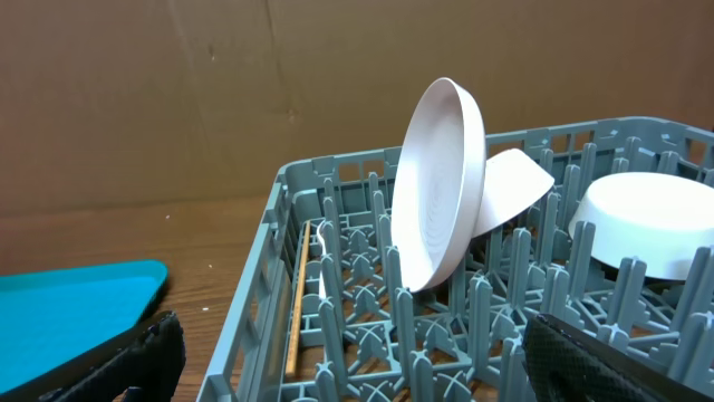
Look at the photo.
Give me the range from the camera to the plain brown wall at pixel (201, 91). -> 57.0cm
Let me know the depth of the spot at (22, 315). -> 41.2cm
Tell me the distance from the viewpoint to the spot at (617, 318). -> 26.9cm
